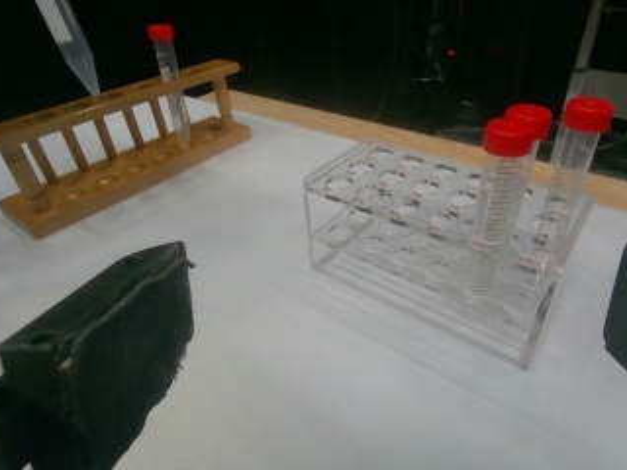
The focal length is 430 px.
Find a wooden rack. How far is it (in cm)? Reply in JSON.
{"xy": [53, 202], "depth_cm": 36.6}
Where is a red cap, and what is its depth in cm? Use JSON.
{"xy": [588, 110], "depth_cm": 19.9}
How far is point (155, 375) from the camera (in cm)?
7.6
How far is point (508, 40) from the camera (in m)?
1.553
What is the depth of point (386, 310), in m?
0.273
